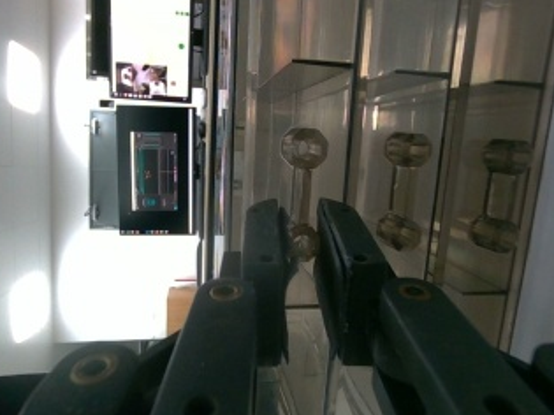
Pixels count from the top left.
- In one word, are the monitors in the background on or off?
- On
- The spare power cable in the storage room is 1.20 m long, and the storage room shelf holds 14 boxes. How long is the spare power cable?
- The spare power cable is 1.20 m long.
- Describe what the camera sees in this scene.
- A dark two-fingered gripper reaches toward a set of clear plastic drawers or compartments with dumbbell-shaped handles. The view is turned on its side, and two lit screens appear on the left against a bright white background.
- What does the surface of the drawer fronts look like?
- Clear, smooth and shiny
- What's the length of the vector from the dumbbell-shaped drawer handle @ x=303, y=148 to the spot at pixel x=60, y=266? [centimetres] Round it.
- around 324 cm
